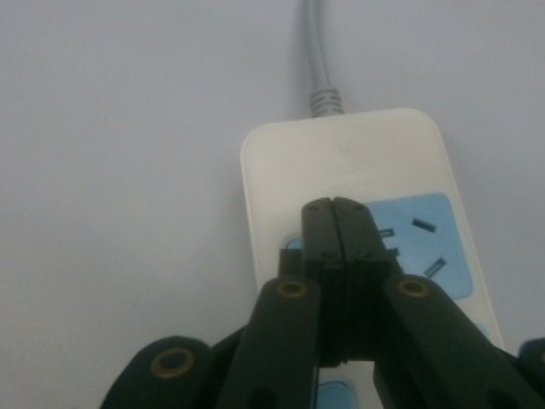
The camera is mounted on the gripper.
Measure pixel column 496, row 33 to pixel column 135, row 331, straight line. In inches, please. 8.3 inches
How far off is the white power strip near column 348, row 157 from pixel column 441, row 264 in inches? 1.8 inches
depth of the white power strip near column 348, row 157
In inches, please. 4.9 inches
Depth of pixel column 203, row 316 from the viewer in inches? 5.4 inches
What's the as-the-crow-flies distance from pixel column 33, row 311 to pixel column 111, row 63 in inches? 4.1 inches
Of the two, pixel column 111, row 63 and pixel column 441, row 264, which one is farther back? Pixel column 111, row 63
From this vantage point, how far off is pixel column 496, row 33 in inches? 6.9 inches
